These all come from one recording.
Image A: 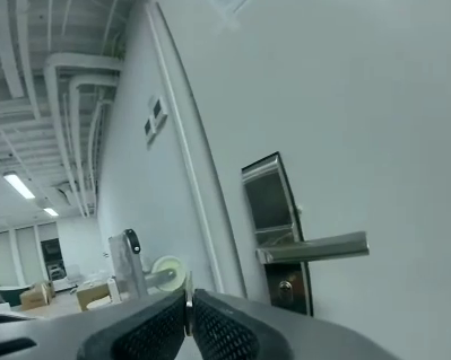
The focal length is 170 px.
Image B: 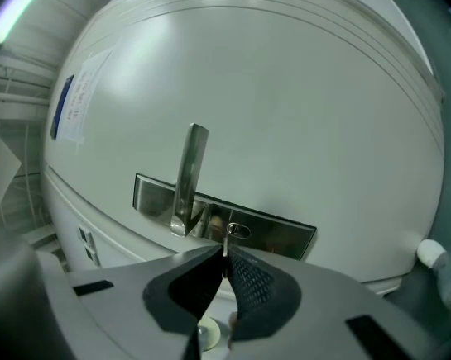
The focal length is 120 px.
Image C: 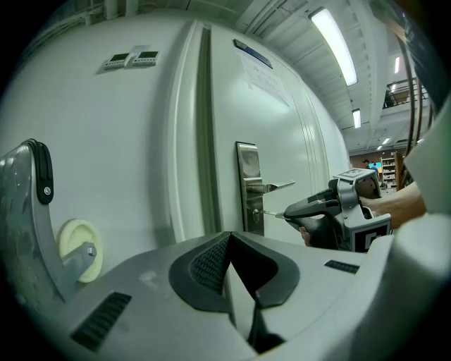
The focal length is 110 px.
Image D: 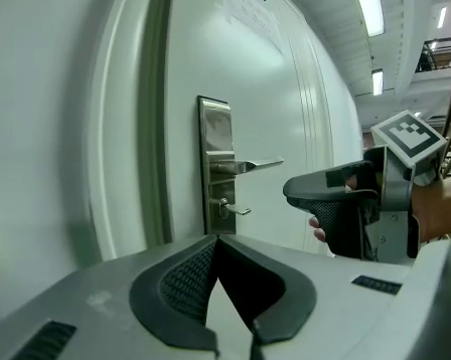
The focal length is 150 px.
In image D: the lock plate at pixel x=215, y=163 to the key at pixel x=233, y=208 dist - 0.097m
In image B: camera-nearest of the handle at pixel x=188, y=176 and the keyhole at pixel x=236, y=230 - The handle
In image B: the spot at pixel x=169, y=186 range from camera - 0.193m
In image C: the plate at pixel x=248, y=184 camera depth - 0.268m
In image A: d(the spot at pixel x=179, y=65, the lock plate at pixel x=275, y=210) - 0.447m
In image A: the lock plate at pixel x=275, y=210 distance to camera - 0.244m
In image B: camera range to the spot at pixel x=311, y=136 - 0.164m
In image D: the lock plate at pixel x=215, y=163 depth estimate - 0.256m
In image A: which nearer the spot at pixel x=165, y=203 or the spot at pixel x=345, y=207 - The spot at pixel x=345, y=207
